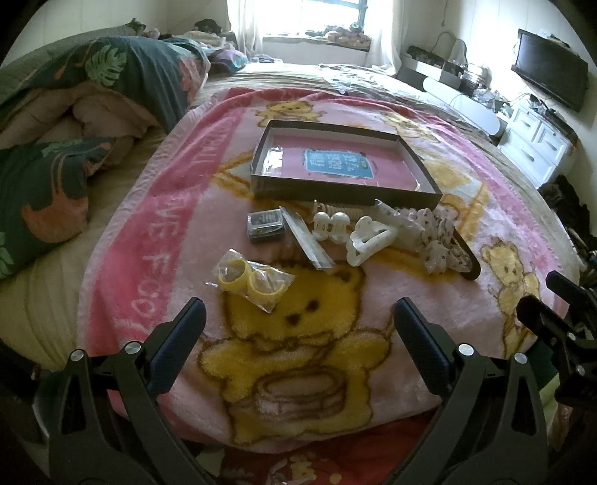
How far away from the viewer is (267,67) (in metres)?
1.179

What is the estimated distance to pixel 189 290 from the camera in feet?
0.737

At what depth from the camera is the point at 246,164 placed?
15.34 inches

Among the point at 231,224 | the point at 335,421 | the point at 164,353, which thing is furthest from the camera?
the point at 231,224

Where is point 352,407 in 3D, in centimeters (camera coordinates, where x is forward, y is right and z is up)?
(17.0, 5.2, -16.1)

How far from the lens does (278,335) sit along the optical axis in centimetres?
19.8

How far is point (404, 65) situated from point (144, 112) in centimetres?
295.4

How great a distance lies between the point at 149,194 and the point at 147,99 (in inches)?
9.15

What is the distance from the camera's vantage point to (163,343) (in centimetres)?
7.0

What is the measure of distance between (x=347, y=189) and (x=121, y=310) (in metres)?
0.322

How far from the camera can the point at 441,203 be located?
36.5cm

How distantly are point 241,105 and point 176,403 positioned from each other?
70.9cm

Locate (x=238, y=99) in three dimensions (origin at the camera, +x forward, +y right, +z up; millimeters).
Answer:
(592, -182, 420)

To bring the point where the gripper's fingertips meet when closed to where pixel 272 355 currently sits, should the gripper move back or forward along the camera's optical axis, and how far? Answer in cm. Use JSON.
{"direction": "forward", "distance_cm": 5.6}

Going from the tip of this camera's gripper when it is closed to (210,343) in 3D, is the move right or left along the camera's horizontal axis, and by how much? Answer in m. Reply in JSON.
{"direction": "left", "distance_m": 0.082}

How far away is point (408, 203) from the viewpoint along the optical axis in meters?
0.327

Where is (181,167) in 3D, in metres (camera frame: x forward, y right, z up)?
(0.380, -0.219, 0.132)

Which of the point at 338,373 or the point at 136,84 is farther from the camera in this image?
the point at 136,84

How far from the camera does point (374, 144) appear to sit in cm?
47.4

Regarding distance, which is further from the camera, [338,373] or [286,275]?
[286,275]

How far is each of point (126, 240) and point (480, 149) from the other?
1101mm

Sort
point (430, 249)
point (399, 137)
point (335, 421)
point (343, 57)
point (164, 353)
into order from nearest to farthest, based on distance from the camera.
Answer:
point (164, 353), point (335, 421), point (430, 249), point (399, 137), point (343, 57)

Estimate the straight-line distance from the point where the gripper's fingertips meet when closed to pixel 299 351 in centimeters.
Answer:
9.1

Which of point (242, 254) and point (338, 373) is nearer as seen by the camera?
point (338, 373)

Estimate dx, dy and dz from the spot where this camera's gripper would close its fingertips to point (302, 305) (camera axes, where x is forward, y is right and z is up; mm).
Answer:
(88, 5, -31)

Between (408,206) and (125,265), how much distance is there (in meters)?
0.413

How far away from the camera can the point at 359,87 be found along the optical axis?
0.856 meters
